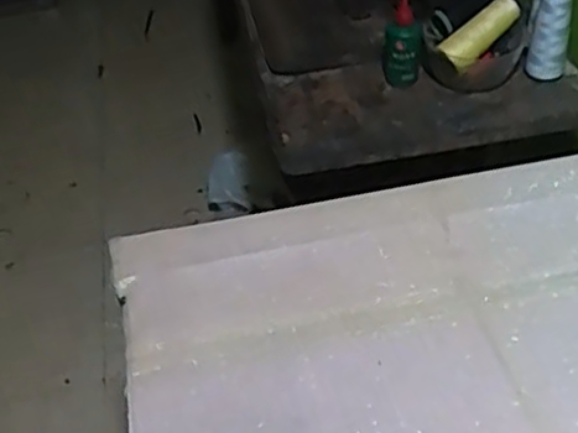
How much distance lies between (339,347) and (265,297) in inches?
3.42

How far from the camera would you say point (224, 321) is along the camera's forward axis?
28.45 inches

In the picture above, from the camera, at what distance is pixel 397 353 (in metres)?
0.691

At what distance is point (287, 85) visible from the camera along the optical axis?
1.004 metres

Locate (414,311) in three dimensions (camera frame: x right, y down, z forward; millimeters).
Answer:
(116, 88, 723)

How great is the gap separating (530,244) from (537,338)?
0.109 metres

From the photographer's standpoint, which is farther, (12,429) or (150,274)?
(12,429)

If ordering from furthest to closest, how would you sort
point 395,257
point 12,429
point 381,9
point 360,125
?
point 12,429, point 381,9, point 360,125, point 395,257

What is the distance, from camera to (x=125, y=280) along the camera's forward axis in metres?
0.766

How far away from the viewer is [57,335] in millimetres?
1755

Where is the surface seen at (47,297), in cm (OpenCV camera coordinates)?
(-55.6, 18.8, 181.9)

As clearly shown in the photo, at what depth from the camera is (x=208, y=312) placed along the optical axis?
0.734 m

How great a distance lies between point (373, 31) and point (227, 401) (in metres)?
0.601

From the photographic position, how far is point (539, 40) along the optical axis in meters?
0.943

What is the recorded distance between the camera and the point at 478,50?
970 millimetres

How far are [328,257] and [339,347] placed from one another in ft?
0.349

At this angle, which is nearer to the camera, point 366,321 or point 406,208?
point 366,321

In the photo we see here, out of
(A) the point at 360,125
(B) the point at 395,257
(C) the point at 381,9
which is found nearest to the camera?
(B) the point at 395,257

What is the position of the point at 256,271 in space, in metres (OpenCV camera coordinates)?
(-0.031, 0.054, 0.760)

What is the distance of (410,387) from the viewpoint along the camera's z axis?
66.1 centimetres

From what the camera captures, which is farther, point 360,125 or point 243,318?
point 360,125

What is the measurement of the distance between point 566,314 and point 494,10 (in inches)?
16.59

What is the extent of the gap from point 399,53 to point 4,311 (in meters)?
1.225
